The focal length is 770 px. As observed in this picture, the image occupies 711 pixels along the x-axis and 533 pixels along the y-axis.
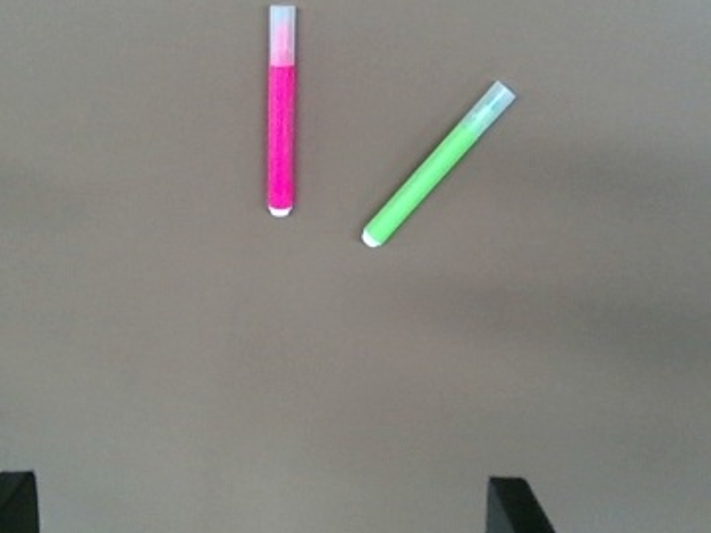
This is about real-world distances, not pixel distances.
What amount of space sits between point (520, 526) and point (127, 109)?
0.413 m

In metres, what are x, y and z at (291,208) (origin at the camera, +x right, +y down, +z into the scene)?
(-0.043, -0.039, 0.502)

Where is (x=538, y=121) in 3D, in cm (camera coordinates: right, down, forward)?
(11.5, -9.2, 48.2)

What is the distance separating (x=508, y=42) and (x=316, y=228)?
16.9 cm

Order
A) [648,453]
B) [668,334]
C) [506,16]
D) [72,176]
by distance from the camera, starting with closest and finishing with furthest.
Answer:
[506,16]
[72,176]
[668,334]
[648,453]

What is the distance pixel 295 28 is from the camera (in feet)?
1.497

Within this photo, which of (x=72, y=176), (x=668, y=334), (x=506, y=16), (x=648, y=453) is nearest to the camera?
(x=506, y=16)

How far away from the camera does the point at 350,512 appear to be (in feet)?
1.972

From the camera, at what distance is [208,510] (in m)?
0.601

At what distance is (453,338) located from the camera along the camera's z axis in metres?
0.542

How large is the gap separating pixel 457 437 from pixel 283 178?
236mm

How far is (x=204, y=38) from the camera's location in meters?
0.460

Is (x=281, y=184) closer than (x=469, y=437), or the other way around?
(x=281, y=184)

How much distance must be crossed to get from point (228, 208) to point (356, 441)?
0.201 m

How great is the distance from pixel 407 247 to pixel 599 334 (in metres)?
0.149

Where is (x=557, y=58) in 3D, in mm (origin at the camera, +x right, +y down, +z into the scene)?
(124, -128, 468)

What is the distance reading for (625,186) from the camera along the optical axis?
0.500 metres

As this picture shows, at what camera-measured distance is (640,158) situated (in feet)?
1.617

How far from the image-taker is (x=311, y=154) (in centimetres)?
49.0

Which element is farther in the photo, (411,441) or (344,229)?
(411,441)

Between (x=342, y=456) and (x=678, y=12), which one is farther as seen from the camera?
(x=342, y=456)

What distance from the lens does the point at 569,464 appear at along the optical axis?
1.917ft

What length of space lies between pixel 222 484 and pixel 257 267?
0.184 m
